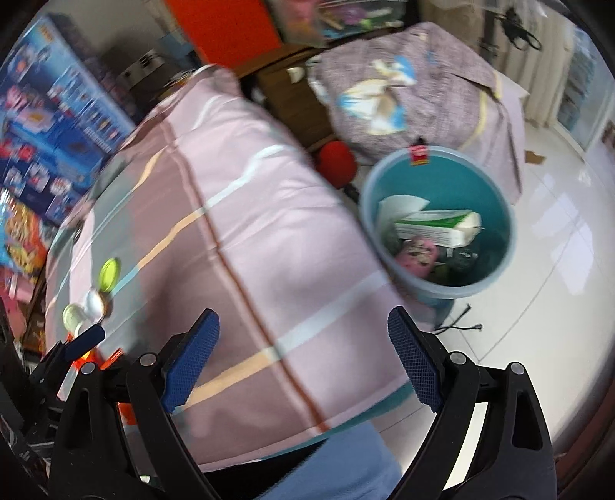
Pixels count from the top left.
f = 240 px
Point x=208, y=341 vs point x=471, y=84: is the first one farther from the camera? Reply YES or NO. -> NO
So how much further back is point x=160, y=156 than point x=247, y=426, then? [centimetres] No need to be exact. Don't use digits. -> Twenty centimetres
depth from camera for point x=316, y=179
[centimetres] No need to be exact. Don't use digits. -> Twenty-six centimetres
Can you measure point x=208, y=341 to point x=463, y=91? [centimetres] No need to be exact. Don't use digits. -> Fifty centimetres
Given point x=254, y=319 and point x=463, y=91, return the one farther from the camera. -> Point x=463, y=91
Could you work out the distance between point x=316, y=179 and point x=254, y=319? [centimetres] No need to be exact. Don't use digits. -> Seventeen centimetres
Now find how far point x=160, y=156 is from point x=471, y=84. [centimetres] No need to be exact. Don't use digits. -> Sixty-one centimetres
